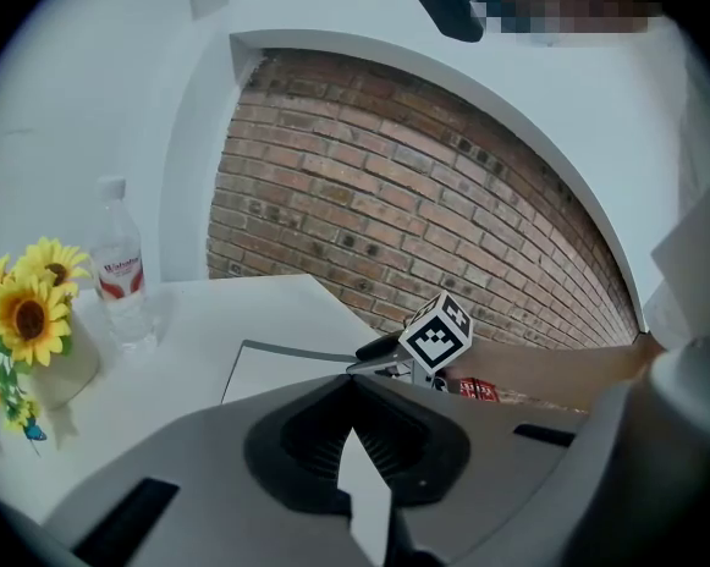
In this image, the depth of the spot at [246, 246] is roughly 58 cm.
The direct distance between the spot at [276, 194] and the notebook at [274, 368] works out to 49 cm.
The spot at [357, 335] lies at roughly 41 cm from the camera.
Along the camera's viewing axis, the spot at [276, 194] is 51 cm out.
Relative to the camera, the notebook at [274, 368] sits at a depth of 26 cm.
